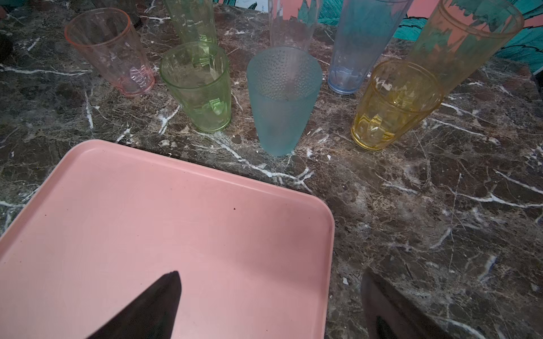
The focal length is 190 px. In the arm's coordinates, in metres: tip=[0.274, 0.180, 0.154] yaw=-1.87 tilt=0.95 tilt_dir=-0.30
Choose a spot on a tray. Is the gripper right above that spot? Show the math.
Tray: pixel (131, 214)
Spot straight below the gripper: (268, 283)
Error right in the image ≈ -0.177 m
Error up in the image ≈ 0.075 m
Image right, in the arm's axes = (cos(yaw), sin(yaw)) = (cos(-1.87), sin(-1.87)) = (-0.295, -0.956)
Image up, in the arm's axes = (-sin(yaw), cos(yaw)) = (0.956, -0.295)
Move = error right · image right + error up · image up = -0.177 · (-0.295, -0.956) + 0.075 · (0.956, -0.295) = (0.124, 0.147) m
Target = tip + move = (0.274, 0.180) + (0.124, 0.147) = (0.398, 0.327) m
Distance to move = √(0.124² + 0.147²) = 0.192 m
Lined up (within 0.02 m)? 0.192 ≥ 0.02, so no
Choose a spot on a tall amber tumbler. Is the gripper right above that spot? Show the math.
Tall amber tumbler: pixel (411, 88)
Spot straight below the gripper: (268, 283)
Error right in the image ≈ 0.196 m
Error up in the image ≈ 0.213 m
Image right, in the arm's axes = (cos(yaw), sin(yaw)) = (cos(-1.87), sin(-1.87)) = (-0.295, -0.956)
Image up, in the arm's axes = (-sin(yaw), cos(yaw)) = (0.956, -0.295)
Move = error right · image right + error up · image up = 0.196 · (-0.295, -0.956) + 0.213 · (0.956, -0.295) = (0.146, -0.250) m
Target = tip + move = (0.274, 0.180) + (0.146, -0.250) = (0.420, -0.070) m
Distance to move = √(0.146² + (-0.250)²) = 0.290 m
Lined up (within 0.02 m)? 0.290 ≥ 0.02, so no
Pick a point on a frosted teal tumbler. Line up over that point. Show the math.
Frosted teal tumbler: pixel (280, 118)
Spot straight below the gripper: (268, 283)
Error right in the image ≈ 0.015 m
Error up in the image ≈ 0.149 m
Image right, in the arm's axes = (cos(yaw), sin(yaw)) = (cos(-1.87), sin(-1.87)) = (-0.295, -0.956)
Image up, in the arm's axes = (-sin(yaw), cos(yaw)) = (0.956, -0.295)
Move = error right · image right + error up · image up = 0.015 · (-0.295, -0.956) + 0.149 · (0.956, -0.295) = (0.138, -0.058) m
Target = tip + move = (0.274, 0.180) + (0.138, -0.058) = (0.412, 0.122) m
Distance to move = √(0.138² + (-0.058)²) = 0.150 m
Lined up to begin with (within 0.02 m)? 0.150 ≥ 0.02, so no
